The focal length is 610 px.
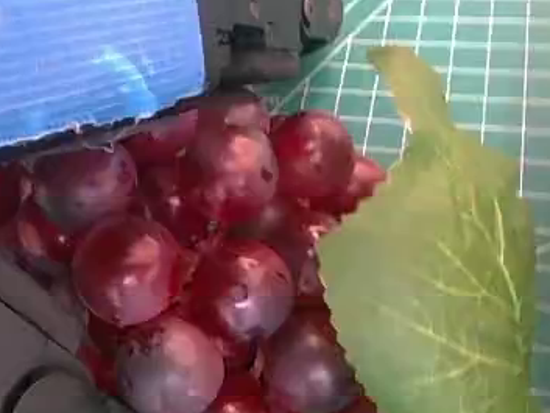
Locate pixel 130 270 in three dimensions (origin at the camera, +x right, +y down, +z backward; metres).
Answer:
(-0.022, 0.010, -0.091)

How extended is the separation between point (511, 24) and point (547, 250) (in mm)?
80

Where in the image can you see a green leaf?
[437,295]

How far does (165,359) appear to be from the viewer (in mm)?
93

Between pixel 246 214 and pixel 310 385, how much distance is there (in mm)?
33

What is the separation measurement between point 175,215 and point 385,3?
133 millimetres

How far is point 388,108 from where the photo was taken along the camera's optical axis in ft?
0.621

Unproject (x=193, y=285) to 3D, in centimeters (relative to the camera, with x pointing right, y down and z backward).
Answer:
(-1.4, 1.3, -10.1)

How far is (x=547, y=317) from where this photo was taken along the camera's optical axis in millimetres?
148

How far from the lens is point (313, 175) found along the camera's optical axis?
13.3cm

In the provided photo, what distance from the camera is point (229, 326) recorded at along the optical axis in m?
0.100

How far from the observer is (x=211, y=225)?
0.114 m

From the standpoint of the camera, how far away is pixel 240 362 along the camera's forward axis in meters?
0.114

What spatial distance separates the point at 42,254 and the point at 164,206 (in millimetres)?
25

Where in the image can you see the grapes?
(211,295)

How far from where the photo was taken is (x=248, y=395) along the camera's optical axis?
0.113m
